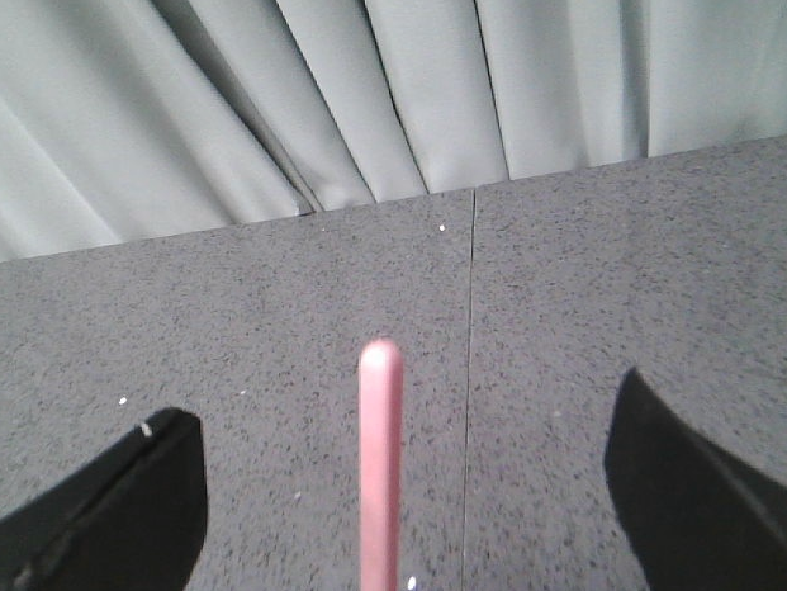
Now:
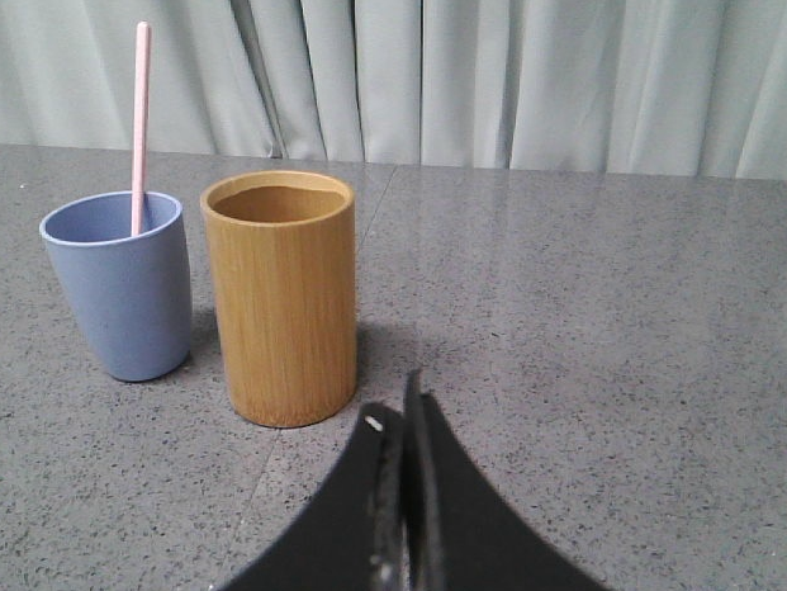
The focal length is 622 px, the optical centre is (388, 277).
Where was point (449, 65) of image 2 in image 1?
[527, 33]
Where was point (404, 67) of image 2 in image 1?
[458, 56]
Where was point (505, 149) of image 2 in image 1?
[636, 131]
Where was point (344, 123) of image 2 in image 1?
[386, 152]
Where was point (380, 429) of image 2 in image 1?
on the gripper
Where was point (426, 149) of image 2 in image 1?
[514, 157]
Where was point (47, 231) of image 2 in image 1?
out of view
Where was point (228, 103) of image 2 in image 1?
[224, 158]
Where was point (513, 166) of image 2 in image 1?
[656, 152]
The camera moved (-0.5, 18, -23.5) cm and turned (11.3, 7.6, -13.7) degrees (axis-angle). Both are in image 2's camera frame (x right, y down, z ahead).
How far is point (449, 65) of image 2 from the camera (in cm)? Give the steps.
Same point in image 1: (527, 33)
Lens distortion: small
Without the rotation = (527, 33) rotated by (-11.3, -7.6, 13.7) degrees = (474, 196)
Shift in y = 196 - 65 = 131 px
Pixels from centre = 196 - 277 = -81 px
Depth = (focal length * move down - pixels from centre * move ahead) / shift = (622 * 18 - (-81) * (-23.5)) / 131 = (11196 - 1903.5) / 131 = 9292.5 / 131 = 70.9 cm
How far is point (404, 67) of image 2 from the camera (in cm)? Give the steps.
Same point in image 1: (458, 56)
Lens distortion: small
Without the rotation = (458, 56) rotated by (-11.3, -7.6, 13.7) degrees = (408, 199)
Shift in y = 199 - 67 = 132 px
Pixels from centre = 199 - 277 = -78 px
Depth = (focal length * move down - pixels from centre * move ahead) / shift = (622 * 18 - (-78) * (-23.5)) / 132 = (11196 - 1833) / 132 = 9363 / 132 = 70.9 cm
